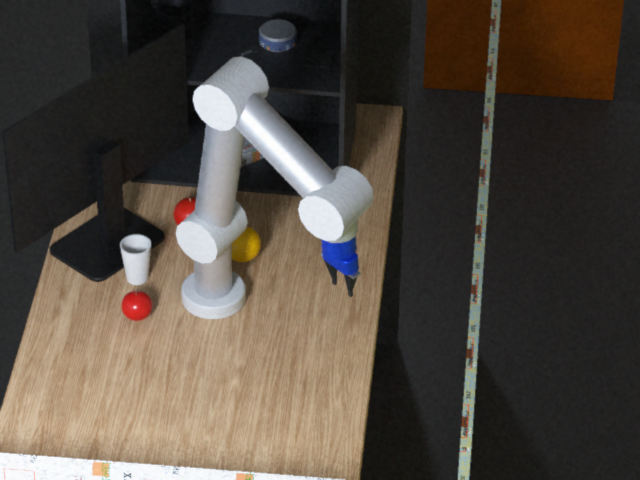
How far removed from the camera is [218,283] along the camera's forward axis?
15.765ft

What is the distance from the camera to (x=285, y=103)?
533.1 centimetres

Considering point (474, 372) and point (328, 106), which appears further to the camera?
point (328, 106)

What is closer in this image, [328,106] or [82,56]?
[328,106]

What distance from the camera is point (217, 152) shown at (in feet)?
14.938

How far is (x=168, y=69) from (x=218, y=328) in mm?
575

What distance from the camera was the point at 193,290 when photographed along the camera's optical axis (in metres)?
4.852

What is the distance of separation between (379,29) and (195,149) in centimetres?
51.3

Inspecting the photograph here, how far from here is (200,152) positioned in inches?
207.11

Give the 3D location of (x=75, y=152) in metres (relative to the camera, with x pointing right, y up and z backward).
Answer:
(-0.516, 0.185, -4.779)

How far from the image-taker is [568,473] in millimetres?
5572

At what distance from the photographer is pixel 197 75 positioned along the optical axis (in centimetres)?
500.0

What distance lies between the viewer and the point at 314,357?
15.568ft

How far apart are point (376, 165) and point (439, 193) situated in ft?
3.881

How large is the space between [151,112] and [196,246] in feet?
1.204

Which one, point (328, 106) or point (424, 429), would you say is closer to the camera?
point (328, 106)

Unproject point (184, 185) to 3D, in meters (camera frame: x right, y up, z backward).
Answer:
(-0.310, 0.125, -5.178)
